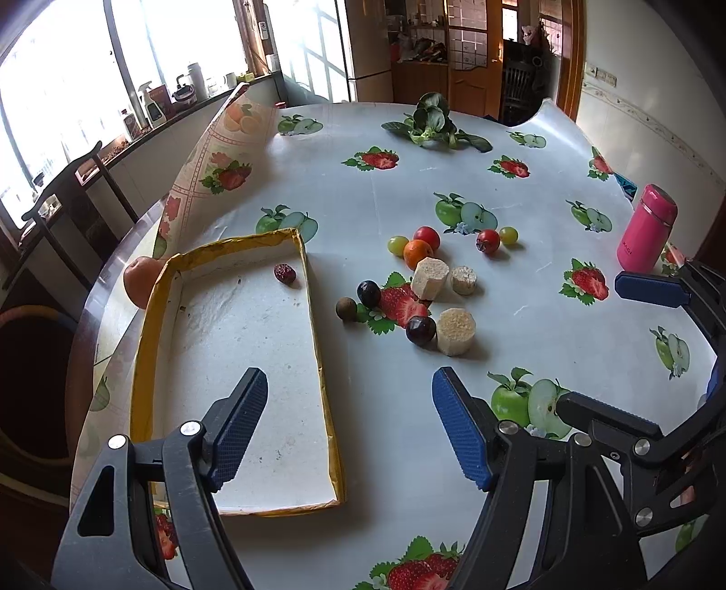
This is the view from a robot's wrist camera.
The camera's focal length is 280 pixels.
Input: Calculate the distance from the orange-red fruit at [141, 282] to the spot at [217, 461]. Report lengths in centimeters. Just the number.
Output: 34.6
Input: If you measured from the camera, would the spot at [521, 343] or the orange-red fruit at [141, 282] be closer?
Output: spot at [521, 343]
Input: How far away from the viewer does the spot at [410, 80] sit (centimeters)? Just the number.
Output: 155.5
